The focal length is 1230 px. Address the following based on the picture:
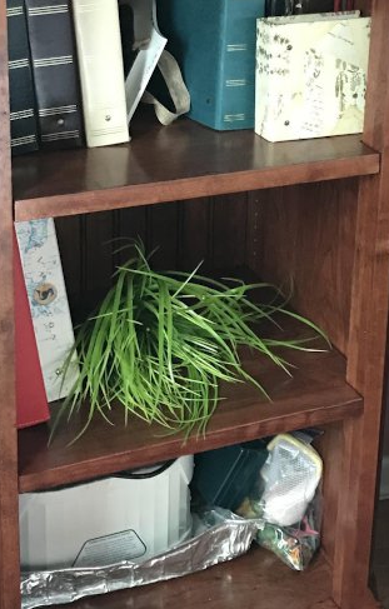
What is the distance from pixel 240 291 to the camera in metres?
1.69

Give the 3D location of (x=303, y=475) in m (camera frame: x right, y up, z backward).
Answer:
(0.16, -0.24, -1.78)

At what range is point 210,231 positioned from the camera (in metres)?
1.87

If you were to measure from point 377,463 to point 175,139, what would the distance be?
1.72ft

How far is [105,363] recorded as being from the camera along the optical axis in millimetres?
1584

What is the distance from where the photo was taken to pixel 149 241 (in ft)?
6.05

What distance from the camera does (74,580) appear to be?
1726 millimetres

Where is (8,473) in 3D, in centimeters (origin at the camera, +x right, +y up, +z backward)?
(-21, -19, -142)

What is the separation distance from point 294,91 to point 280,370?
15.5 inches

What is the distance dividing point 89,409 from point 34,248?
0.22 m

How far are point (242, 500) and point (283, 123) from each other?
0.63 m

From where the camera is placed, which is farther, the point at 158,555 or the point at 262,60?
the point at 158,555

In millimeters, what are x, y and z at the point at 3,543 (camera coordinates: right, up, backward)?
(-222, -275, -1458)

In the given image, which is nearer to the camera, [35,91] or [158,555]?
[35,91]

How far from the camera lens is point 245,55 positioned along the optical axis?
1.48 m

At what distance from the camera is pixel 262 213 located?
1814 mm

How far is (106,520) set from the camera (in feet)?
5.66

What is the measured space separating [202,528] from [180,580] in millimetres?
81

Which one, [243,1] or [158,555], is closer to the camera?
[243,1]

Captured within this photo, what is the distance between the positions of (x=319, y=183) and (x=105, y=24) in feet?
1.31

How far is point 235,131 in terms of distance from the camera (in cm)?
152
